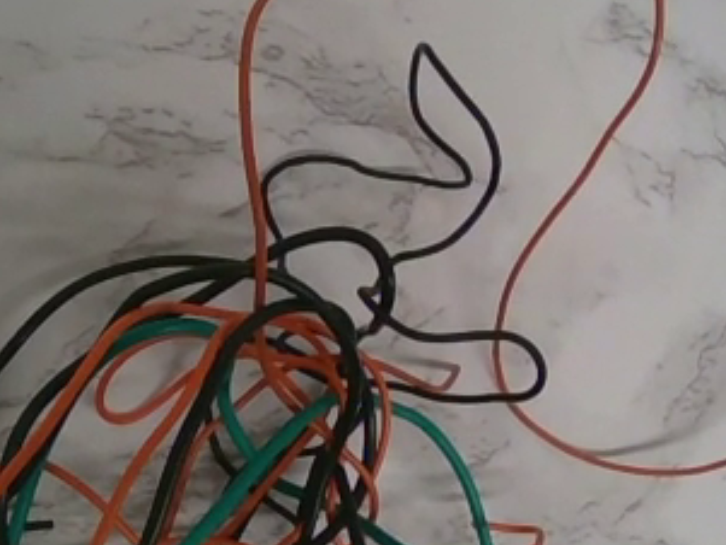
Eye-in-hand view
the spot at pixel x=700, y=399 depth beyond the spot at pixel x=406, y=100	4.1 cm.
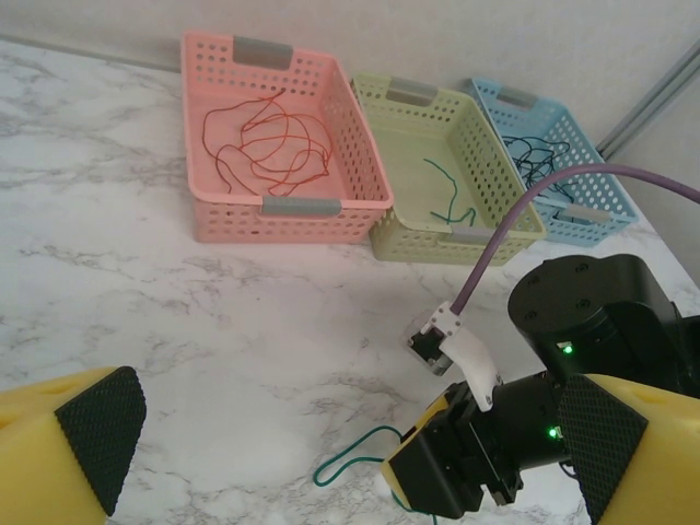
the spot at pixel x=634, y=54 depth beyond the spot at pixel x=51, y=505	69.5 cm.
